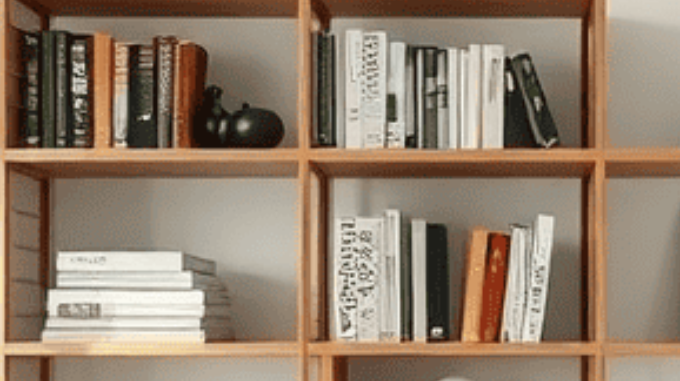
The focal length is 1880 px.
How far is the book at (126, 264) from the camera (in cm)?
332.0
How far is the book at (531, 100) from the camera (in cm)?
332.6
